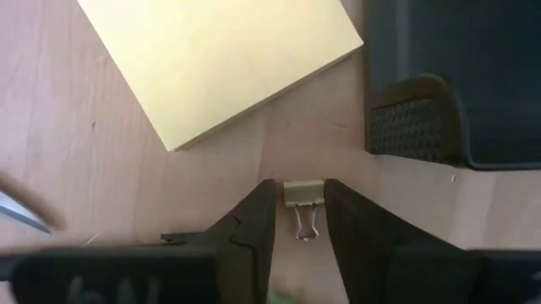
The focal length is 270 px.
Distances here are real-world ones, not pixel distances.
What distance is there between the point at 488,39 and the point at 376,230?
91 millimetres

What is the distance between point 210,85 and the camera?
0.296 ft

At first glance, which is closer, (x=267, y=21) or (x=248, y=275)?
(x=248, y=275)

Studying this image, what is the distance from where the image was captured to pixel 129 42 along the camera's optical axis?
87mm

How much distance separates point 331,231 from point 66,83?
4.57 inches

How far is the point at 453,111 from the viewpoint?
0.186ft

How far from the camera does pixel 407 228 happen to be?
0.07 metres

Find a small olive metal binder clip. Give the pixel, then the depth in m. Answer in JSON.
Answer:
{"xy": [303, 198], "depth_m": 0.106}

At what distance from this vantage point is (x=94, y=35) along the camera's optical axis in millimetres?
107

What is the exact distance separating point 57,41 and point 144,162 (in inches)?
2.30

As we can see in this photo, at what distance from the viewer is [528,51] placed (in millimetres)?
103

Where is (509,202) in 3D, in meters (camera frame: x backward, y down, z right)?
(-0.108, 0.021, 0.095)

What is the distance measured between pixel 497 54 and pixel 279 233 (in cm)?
10.8

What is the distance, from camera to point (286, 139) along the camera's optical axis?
108 millimetres

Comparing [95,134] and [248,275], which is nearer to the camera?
[248,275]

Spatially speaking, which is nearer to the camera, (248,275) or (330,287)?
(248,275)

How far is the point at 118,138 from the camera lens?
109 mm

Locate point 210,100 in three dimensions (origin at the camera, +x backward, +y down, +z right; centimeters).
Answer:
(-9.0, -1.7, -2.0)
